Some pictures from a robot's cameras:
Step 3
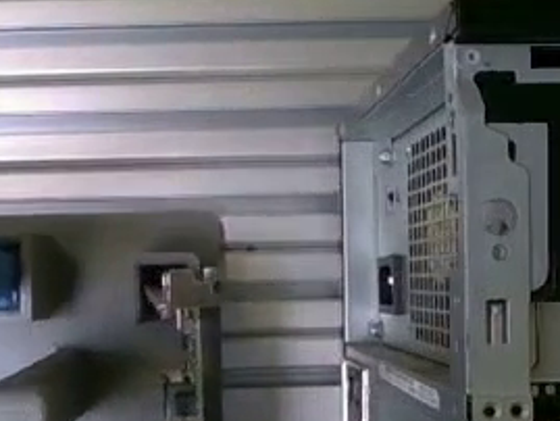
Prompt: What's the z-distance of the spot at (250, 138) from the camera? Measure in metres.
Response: Maybe 0.381 m.

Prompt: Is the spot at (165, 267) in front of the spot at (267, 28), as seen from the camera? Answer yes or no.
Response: Yes.

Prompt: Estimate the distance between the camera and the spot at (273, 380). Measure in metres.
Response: It's roughly 0.373 m from the lens.

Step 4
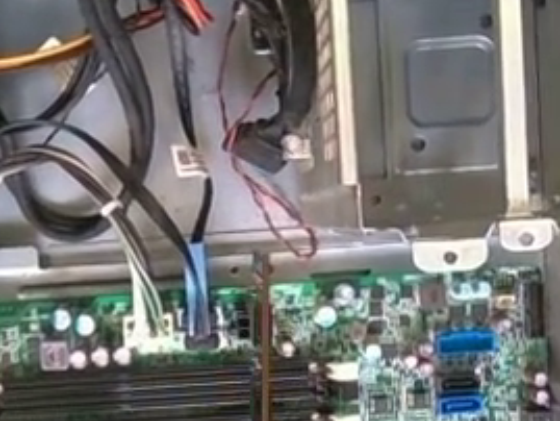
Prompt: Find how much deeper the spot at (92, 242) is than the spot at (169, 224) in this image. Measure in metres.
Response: Estimated 0.047 m.

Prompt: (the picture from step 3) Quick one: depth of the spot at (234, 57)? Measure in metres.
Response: 0.383 m or so.

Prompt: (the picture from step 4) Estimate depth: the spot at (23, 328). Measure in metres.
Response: Estimated at 0.327 m.

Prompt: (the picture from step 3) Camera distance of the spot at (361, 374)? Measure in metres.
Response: 0.335 m from the camera.

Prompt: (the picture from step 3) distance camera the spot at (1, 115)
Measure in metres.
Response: Around 0.370 m.

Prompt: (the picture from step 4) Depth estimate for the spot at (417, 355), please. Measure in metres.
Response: The spot at (417, 355) sits about 0.335 m away.

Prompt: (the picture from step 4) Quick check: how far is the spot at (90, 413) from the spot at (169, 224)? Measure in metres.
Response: 0.091 m or so.

